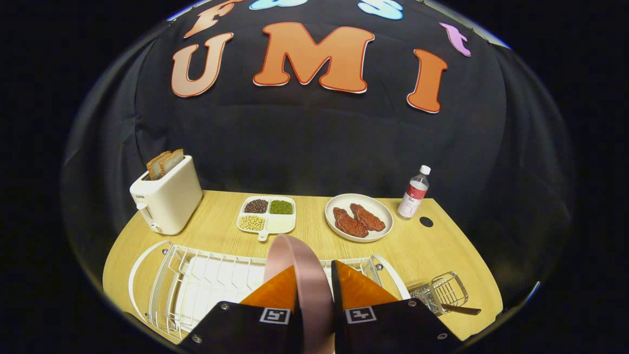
A straight line from point x=388, y=73 to the small bottle at x=413, y=193 would be 43.8 cm long.
In the depth comparison of point x=261, y=177 and the small bottle at x=413, y=193, the closer one is the small bottle at x=413, y=193.
For point x=388, y=73 versus point x=223, y=281, the deeper object is point x=388, y=73.
Point x=301, y=215 lies at roughly 47.5 cm from the camera.
From the lens, point x=459, y=139 is about 53.4 cm away.
The z-distance from the camera to point x=253, y=90 is 47.6 cm.
Seen from the camera, point x=266, y=227 lies at a depth of 40.3 cm.
